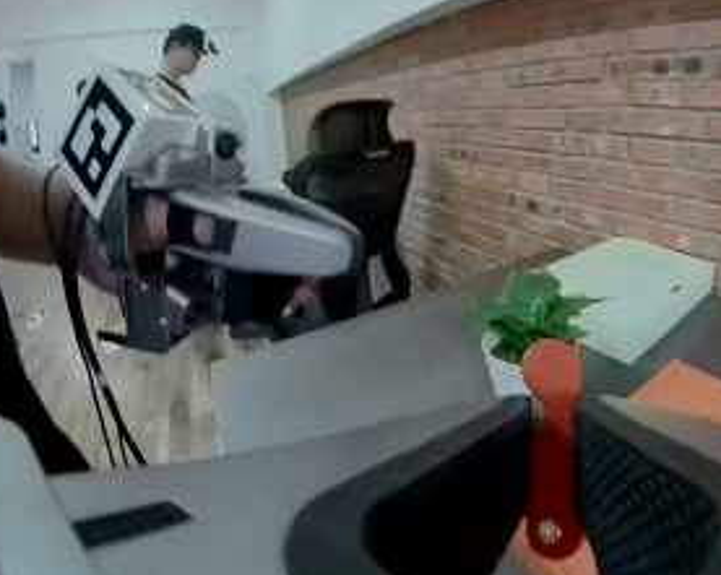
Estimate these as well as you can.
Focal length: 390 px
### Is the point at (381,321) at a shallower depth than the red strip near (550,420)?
No.

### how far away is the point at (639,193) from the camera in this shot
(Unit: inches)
26.6 inches.

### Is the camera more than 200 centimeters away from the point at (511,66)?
No.

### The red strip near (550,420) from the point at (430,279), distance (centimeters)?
169.2 centimeters.

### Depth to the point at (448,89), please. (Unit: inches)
49.6 inches.

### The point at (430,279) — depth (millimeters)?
1777 millimeters.

